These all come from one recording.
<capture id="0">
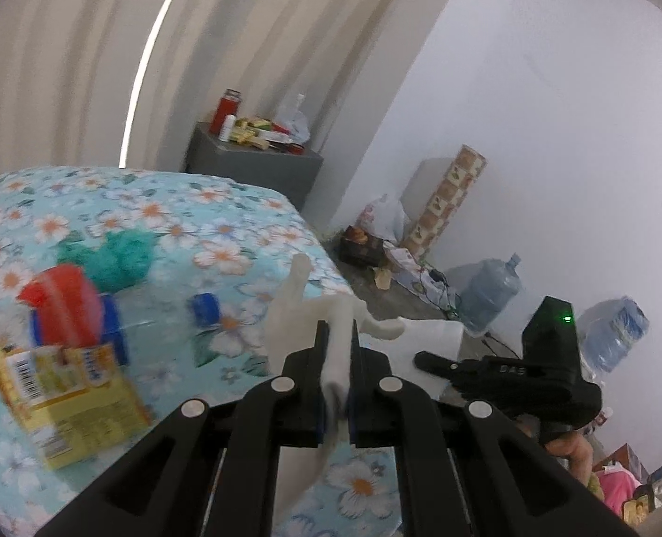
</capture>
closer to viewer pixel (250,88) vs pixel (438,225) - Pixel (250,88).
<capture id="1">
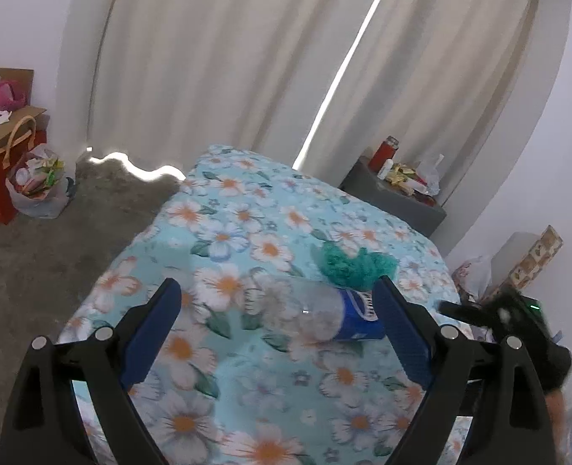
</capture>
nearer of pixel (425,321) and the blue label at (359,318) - Pixel (425,321).
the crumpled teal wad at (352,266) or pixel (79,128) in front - The crumpled teal wad at (352,266).
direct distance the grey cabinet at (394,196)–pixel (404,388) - 1.03 m.
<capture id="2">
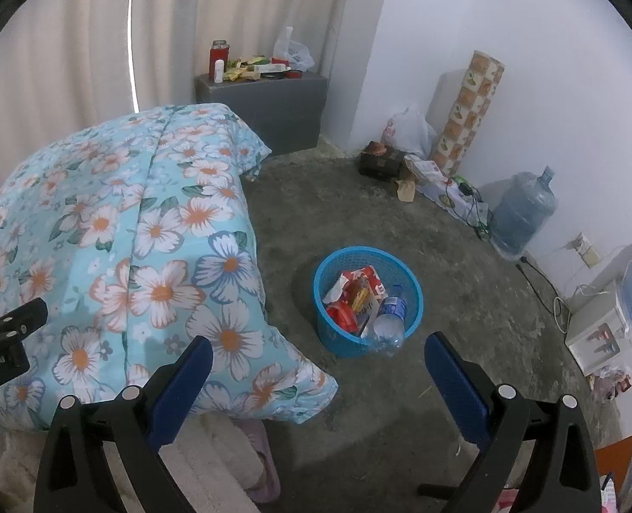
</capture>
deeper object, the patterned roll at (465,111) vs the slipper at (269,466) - The patterned roll.
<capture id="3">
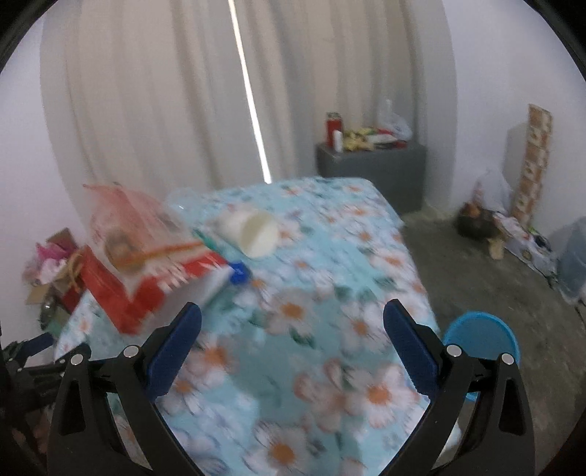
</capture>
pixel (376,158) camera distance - 1.02 m.
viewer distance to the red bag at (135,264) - 0.17 m.
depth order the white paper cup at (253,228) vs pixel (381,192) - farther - Pixel (381,192).
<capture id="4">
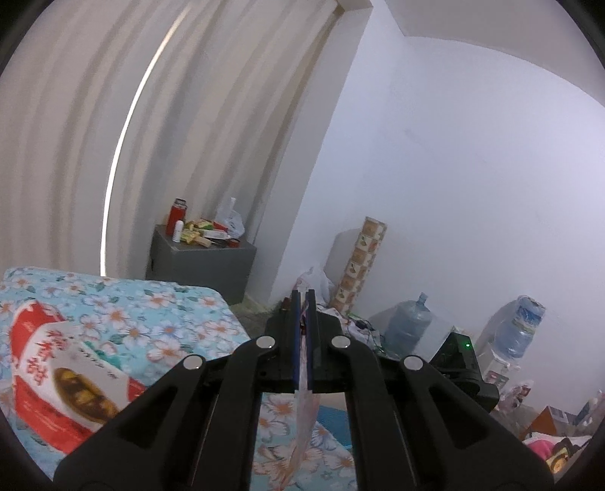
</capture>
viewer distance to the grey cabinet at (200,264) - 1.11 m.
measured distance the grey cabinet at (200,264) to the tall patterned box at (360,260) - 1.06 m.
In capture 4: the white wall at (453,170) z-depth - 1.37 m.
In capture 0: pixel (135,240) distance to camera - 0.23 m.
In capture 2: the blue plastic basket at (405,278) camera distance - 0.61 m.
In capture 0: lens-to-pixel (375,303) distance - 1.34 m.
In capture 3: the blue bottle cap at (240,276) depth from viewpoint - 0.28 m.
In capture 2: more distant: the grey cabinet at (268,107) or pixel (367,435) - The grey cabinet at (268,107).
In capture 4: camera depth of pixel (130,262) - 1.01 m.
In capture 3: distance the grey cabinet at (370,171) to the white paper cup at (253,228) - 0.92 m.
